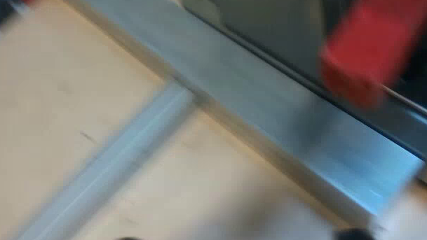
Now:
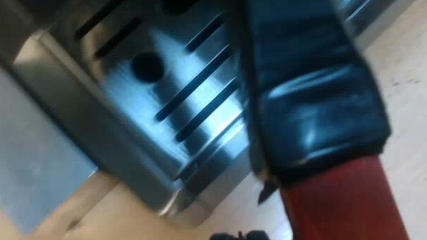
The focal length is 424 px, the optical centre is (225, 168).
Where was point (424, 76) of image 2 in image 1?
out of view
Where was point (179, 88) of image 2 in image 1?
out of view
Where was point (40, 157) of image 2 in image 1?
[381, 144]
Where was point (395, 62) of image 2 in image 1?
out of view
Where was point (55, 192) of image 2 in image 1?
[400, 169]
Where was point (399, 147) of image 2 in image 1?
out of view
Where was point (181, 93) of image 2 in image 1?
out of view
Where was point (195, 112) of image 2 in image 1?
out of view
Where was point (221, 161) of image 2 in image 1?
out of view
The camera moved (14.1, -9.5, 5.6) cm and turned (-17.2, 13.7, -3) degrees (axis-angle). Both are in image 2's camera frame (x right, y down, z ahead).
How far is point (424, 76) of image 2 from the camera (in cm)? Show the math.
In image 1: out of view, so can't triangulate
Depth ~ 29.0 cm
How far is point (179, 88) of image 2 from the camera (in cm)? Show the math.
In image 1: out of view, so can't triangulate
Depth ~ 23.4 cm
